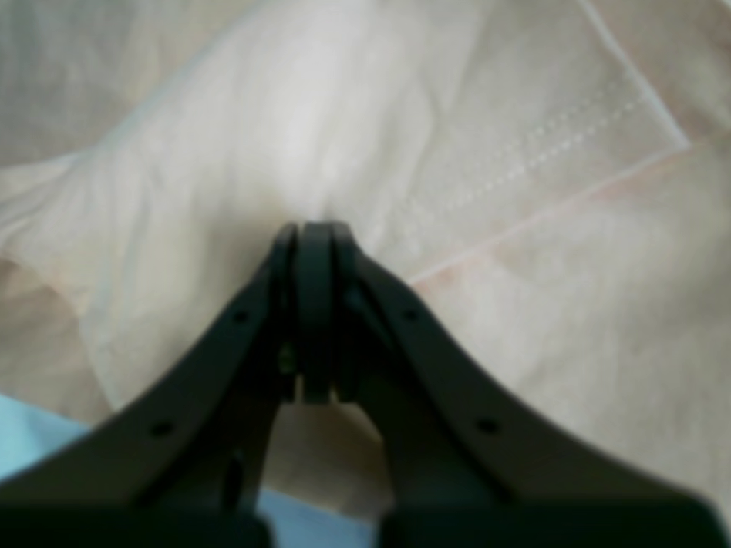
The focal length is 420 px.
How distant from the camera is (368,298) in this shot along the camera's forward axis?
9.1 cm

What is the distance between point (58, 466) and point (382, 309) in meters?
0.058

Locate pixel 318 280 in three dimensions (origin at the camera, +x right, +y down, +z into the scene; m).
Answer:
(-0.011, 0.002, 0.092)

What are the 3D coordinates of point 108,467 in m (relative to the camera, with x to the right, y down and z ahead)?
(-0.032, 0.024, 0.050)

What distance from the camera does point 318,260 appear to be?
94mm

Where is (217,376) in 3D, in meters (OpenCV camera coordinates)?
(-0.024, 0.017, 0.067)

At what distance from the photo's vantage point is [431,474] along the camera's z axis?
0.069m

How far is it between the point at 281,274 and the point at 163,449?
4.8 centimetres

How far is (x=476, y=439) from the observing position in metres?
0.058

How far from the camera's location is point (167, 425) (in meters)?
0.058

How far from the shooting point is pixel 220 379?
0.066m

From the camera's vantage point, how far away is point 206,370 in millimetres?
68

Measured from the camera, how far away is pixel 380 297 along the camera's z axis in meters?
0.089

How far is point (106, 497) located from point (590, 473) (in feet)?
0.190

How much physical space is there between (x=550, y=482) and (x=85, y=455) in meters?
0.058

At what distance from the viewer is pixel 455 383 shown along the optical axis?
2.69 inches
